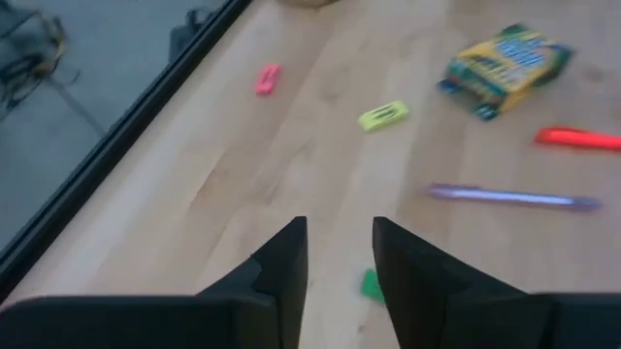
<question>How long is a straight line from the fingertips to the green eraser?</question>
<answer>about 14.8 centimetres</answer>
